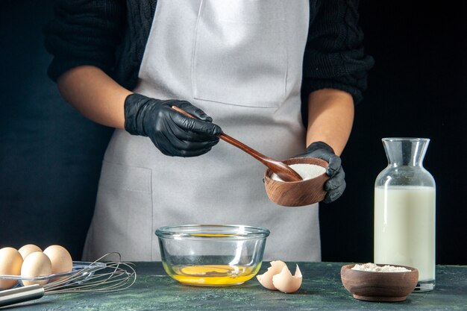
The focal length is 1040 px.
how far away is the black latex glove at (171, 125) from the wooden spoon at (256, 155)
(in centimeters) 19.8cm.
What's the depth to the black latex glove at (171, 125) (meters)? 1.904m.
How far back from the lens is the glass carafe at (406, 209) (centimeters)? 153.6cm.
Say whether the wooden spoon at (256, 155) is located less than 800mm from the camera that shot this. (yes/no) No.
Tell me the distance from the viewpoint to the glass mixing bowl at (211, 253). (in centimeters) 154.7cm.
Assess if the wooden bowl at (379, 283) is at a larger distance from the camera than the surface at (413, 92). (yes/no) No.
